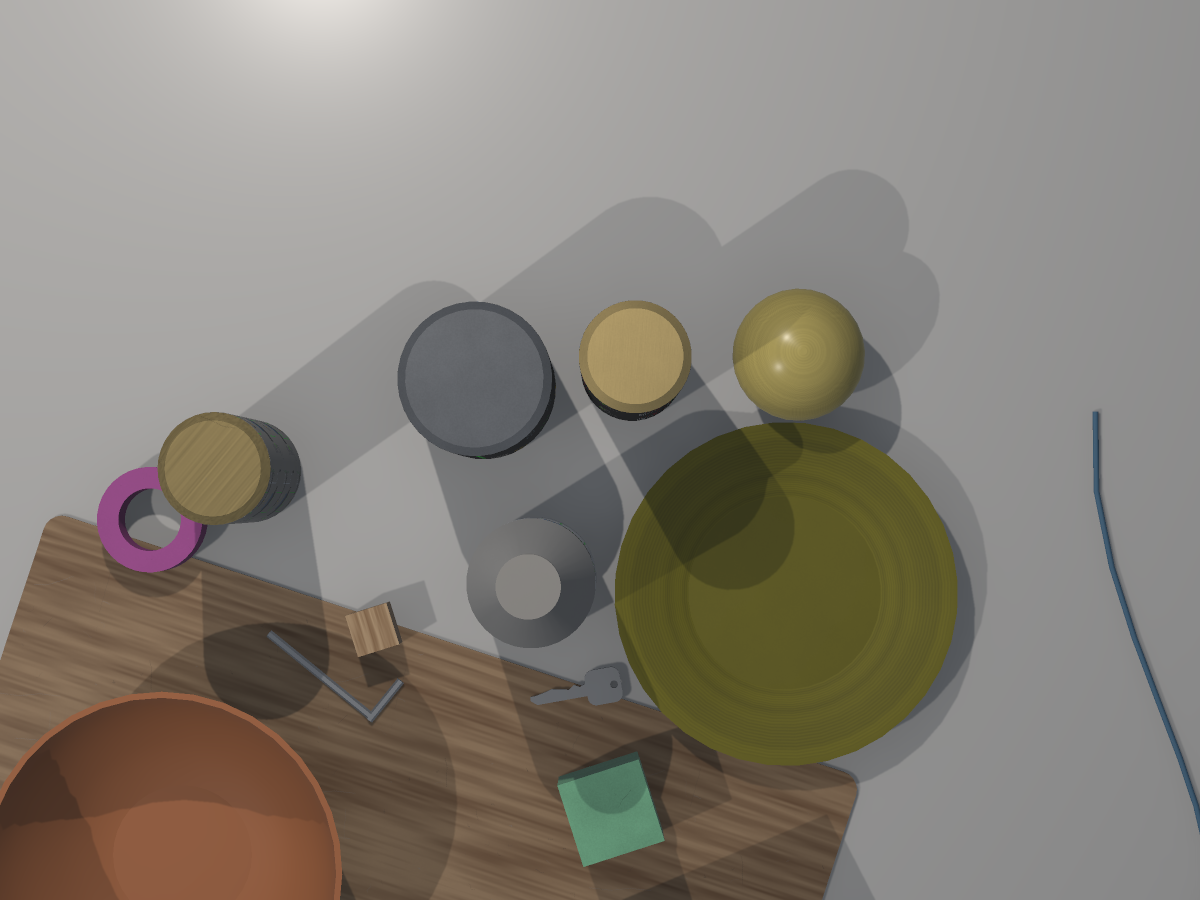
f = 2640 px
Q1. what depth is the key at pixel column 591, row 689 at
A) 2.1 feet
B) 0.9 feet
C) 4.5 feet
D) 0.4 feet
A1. C)

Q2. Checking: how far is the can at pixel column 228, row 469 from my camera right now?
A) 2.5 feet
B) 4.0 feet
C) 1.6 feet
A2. B)

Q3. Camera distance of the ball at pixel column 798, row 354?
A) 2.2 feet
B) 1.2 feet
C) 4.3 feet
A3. C)

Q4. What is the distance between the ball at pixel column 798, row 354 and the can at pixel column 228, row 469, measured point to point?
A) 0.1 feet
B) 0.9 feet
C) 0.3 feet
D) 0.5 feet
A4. B)

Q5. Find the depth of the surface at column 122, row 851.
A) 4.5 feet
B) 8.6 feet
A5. A)

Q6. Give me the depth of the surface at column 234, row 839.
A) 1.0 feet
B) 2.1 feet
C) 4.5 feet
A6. C)

